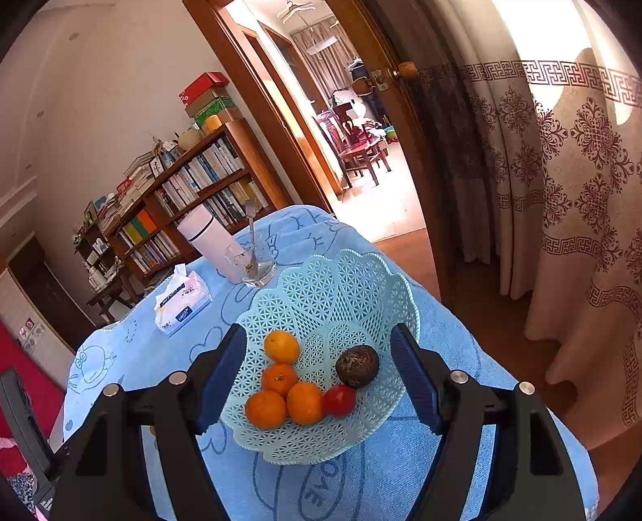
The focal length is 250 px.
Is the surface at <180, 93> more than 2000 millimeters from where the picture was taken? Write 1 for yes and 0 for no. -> 0
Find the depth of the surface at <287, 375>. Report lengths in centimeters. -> ~23 centimeters.
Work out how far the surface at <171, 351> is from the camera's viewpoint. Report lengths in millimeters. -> ~380 millimeters.
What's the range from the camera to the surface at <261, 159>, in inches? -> ~50 inches.
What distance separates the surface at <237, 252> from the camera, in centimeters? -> ~42 centimeters.
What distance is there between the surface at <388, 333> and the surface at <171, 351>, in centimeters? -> ~39 centimeters.
